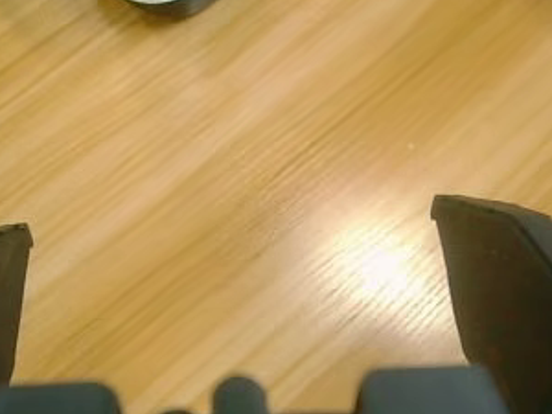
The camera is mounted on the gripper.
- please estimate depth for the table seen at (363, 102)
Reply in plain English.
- 333mm.
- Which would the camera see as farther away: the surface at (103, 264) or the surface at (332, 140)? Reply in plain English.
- Farther: the surface at (332, 140)
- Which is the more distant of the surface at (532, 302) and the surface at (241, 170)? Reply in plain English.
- The surface at (241, 170) lies farther out.
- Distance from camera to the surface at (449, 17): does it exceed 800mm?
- nope
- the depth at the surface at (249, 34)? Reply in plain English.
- It's 332mm away.
